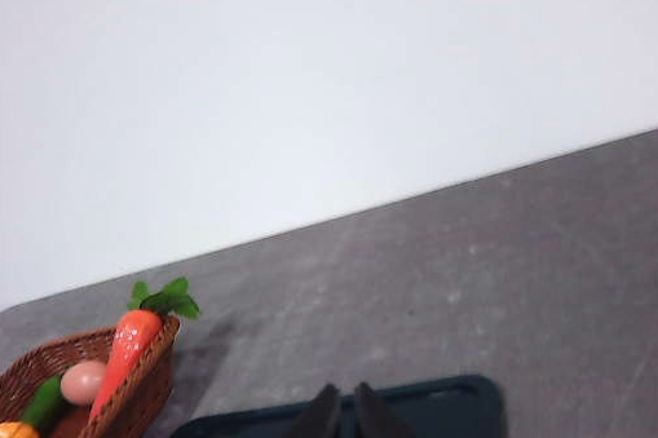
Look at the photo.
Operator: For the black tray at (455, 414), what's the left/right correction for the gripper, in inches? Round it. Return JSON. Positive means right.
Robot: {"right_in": 3}
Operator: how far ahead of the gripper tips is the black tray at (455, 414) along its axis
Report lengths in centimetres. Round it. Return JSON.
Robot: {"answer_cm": 22}
